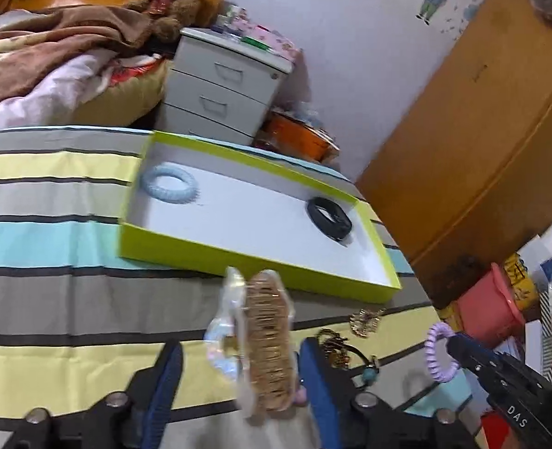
A string stretched from the green tray near [244, 258] to the striped cloth near [13, 249] would measure 17.7 centimetres.
The 3D distance between point [437, 318] and point [200, 217] comes to 35.2 centimetres.
The striped cloth near [13, 249] sits 14.0 centimetres from the camera.
From where the picture was taken, the green tray near [244, 258] is about 20.3 centimetres away.
In the real scene, point [101, 312] and point [65, 429] are separated by 11.3 centimetres, point to point.
In camera coordinates, point [437, 318] has a depth of 35.5 centimetres.
